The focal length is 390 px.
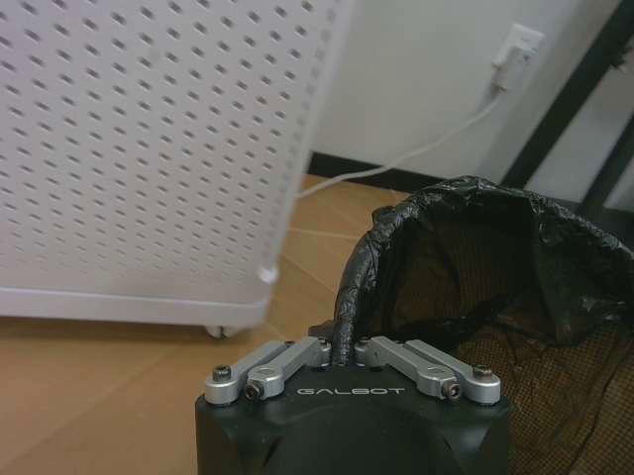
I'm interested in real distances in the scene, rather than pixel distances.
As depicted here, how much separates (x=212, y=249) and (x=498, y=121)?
2.750ft

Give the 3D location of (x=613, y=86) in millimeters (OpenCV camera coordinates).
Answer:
(724, -386, 940)

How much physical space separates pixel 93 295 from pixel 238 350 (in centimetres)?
19.7

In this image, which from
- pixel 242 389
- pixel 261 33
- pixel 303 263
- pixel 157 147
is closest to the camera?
pixel 242 389

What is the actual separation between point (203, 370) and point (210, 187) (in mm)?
256

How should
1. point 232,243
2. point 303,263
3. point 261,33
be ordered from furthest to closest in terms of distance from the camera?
point 303,263 → point 232,243 → point 261,33

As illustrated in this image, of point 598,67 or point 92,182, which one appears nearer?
point 92,182

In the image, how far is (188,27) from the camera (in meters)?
0.27

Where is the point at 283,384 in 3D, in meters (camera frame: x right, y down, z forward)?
(-0.013, 0.055, 0.152)

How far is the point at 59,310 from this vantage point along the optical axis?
0.41 metres

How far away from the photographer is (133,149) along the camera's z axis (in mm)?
316

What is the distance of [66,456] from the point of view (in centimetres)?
37.7

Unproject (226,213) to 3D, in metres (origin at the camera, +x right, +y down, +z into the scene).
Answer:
(-0.086, -0.029, 0.371)

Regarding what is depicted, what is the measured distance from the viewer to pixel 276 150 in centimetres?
33.9

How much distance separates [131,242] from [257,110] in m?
0.18

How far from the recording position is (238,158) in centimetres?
33.7

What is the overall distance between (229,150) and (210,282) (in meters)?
0.16

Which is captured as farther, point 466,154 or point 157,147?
point 466,154

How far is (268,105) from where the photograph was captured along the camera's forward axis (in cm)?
31.2

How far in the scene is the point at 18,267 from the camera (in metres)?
0.37

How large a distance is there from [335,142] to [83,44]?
699 millimetres

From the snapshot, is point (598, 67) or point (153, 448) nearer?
point (153, 448)

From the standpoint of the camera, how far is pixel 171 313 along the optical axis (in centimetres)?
44.5
